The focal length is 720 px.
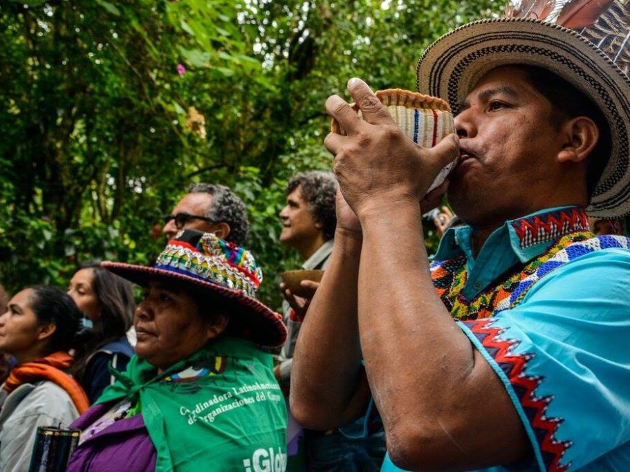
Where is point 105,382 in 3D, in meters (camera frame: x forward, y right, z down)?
(4.21, -1.22, 0.86)

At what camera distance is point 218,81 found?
8743 mm

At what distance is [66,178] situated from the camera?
838 cm

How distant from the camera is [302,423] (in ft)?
5.51

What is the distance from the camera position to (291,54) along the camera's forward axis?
10.2 meters

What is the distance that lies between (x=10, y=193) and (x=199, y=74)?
2352 millimetres

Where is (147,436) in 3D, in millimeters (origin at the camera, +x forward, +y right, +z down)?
(2946, -685, 820)

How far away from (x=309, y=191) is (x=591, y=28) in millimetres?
2970

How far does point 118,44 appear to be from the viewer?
5.86 metres

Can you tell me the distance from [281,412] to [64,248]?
14.8 ft

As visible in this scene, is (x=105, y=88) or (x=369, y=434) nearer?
(x=369, y=434)

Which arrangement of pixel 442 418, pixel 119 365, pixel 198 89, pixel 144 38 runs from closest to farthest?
pixel 442 418
pixel 119 365
pixel 144 38
pixel 198 89

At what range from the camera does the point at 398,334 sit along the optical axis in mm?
1174

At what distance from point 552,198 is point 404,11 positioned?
8.34m

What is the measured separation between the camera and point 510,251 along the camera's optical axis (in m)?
1.57

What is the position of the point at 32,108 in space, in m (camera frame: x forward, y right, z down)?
(7.24, -2.84, -1.29)

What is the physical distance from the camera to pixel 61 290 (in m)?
4.63

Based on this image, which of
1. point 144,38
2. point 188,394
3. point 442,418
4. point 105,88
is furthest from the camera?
point 105,88

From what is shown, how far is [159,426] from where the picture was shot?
293cm

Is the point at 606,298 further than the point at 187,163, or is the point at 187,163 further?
the point at 187,163

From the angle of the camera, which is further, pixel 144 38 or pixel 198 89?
pixel 198 89

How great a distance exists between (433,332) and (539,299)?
0.79ft

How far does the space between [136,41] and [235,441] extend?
4.42 meters
